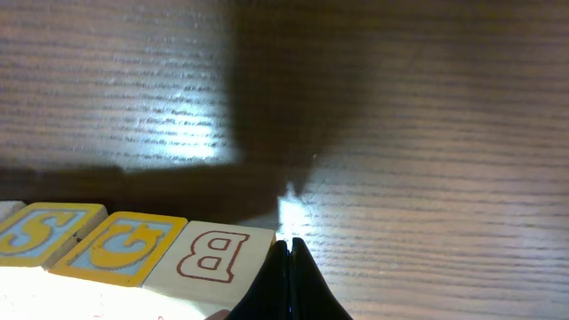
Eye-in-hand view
I want to know how far the point at (x=299, y=107) is from the camera. Answer: 0.094 m
Looking at this photo, what's the depth of the point at (x=242, y=90)? Answer: 0.091 m
From the camera, how far is the point at (x=292, y=172)? Answer: 0.104 m
How far does the point at (x=46, y=304) sit from the point at (x=51, y=100)? Answer: 0.067 m
